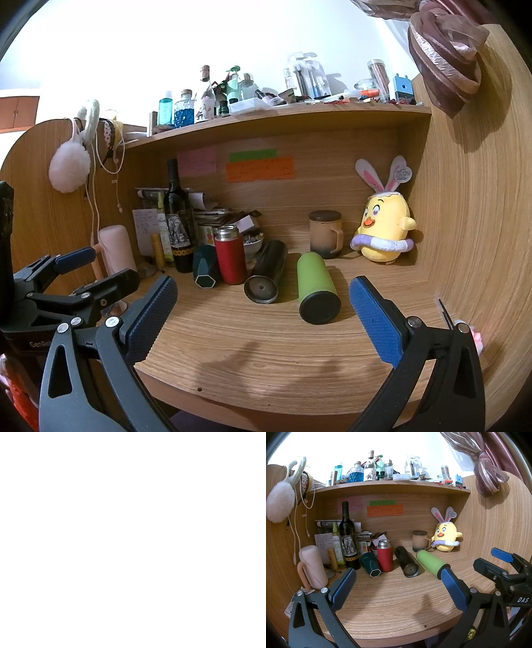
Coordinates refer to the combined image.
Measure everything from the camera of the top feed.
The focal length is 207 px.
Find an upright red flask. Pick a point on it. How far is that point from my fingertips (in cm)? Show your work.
Where the fingertips would meet: pixel (263, 277), depth ≈ 12.9 cm
Upright red flask: pixel (231, 254), depth ≈ 42.4 cm
Ahead = object depth - fingertip depth = 42.4 - 12.9 = 29.5 cm
Right of the fingertips ≈ -6.8 cm
Down from the fingertips ≈ 3.3 cm
Straight-line distance = √(ahead² + right² + down²) = √(29.5² + (-6.8)² + 3.3²) = 30.5 cm
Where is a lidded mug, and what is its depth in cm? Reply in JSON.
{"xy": [324, 233], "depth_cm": 50.3}
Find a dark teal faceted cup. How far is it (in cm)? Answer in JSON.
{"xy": [204, 266], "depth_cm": 42.9}
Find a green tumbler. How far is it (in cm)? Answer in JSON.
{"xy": [315, 283], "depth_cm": 31.5}
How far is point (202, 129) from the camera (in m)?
0.38
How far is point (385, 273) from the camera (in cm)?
40.9
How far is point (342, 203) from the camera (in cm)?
56.5
